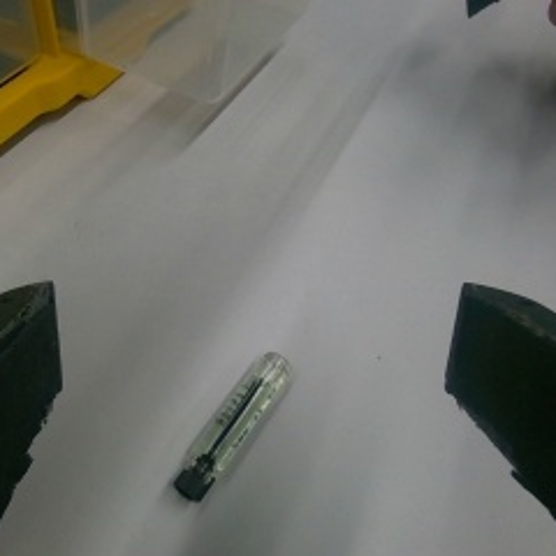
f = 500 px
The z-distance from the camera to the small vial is 155mm.
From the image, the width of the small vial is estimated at 12mm.
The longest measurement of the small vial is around 53mm.
